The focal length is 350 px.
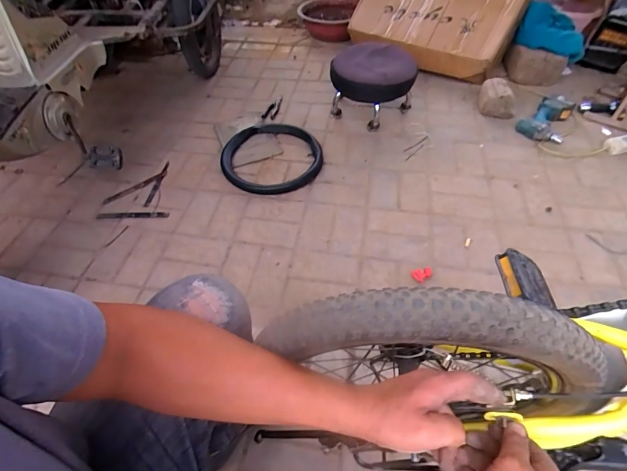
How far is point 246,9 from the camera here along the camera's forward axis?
2.475m

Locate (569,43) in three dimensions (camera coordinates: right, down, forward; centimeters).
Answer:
(101.7, -76.4, 139.0)

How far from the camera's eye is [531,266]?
500 mm

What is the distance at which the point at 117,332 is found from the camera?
296 mm

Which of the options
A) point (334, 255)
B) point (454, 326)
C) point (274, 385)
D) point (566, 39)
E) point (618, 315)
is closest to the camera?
point (454, 326)

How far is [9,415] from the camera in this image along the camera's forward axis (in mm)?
217

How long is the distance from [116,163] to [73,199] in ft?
0.661

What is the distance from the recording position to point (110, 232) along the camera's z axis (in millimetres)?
1092

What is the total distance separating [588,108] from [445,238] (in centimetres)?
91.8

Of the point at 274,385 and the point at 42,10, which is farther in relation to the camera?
the point at 42,10

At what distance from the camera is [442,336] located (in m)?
0.279

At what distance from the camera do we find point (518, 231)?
1.018m

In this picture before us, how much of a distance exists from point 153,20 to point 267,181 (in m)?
0.736

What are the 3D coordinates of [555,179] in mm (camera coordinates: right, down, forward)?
(799, -184, 1155)

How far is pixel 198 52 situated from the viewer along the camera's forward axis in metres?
1.536

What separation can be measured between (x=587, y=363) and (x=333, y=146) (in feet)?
3.682

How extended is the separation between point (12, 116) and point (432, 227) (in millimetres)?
1204

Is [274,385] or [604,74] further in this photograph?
[604,74]

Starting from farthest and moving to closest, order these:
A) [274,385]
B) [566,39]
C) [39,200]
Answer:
1. [566,39]
2. [39,200]
3. [274,385]

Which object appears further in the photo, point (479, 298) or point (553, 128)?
point (553, 128)

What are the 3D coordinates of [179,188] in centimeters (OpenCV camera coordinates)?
(-46.1, -16.1, 120.0)

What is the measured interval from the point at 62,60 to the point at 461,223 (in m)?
1.333

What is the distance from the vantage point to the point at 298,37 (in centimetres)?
193.2
